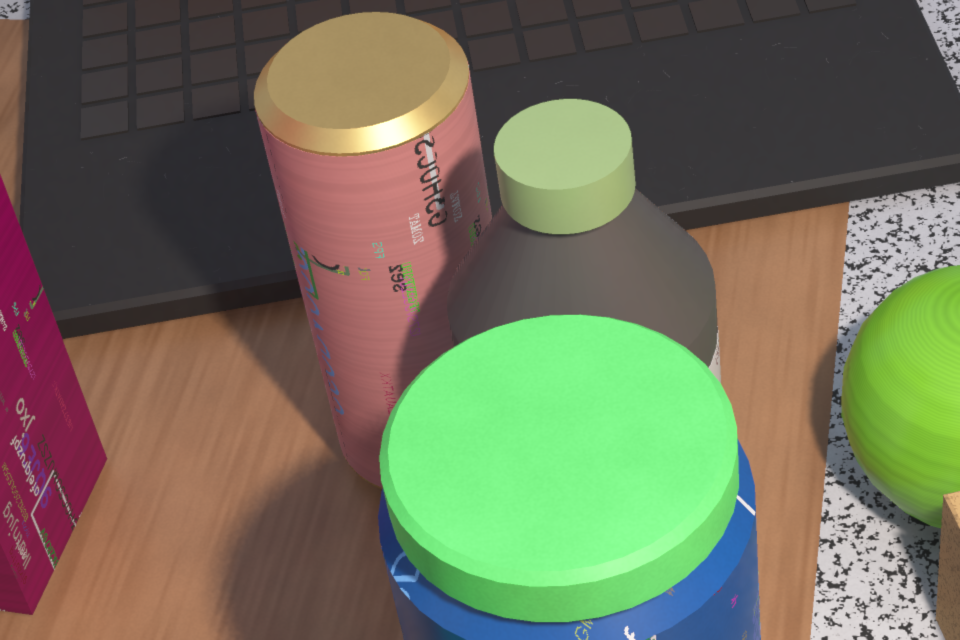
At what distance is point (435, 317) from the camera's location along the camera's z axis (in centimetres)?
52.9

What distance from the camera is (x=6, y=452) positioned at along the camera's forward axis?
54.3 cm

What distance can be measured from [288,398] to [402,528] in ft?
0.728

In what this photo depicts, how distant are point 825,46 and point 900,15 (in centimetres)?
2.9

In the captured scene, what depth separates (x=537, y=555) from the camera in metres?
0.385

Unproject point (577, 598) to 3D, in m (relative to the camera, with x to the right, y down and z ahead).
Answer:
(0.018, 0.052, 0.384)

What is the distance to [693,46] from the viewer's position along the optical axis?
2.259 ft

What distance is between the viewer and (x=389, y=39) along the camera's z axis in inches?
20.05

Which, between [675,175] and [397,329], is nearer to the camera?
[397,329]

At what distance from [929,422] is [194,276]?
240 mm

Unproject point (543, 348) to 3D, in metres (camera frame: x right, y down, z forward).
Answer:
(0.013, 0.006, 0.422)

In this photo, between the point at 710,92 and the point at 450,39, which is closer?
the point at 450,39

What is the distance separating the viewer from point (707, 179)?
642 millimetres

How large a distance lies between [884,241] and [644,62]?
0.352 feet

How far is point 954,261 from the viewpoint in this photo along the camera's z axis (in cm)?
62.1

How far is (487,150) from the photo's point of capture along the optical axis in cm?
66.4

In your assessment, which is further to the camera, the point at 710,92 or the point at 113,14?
the point at 113,14
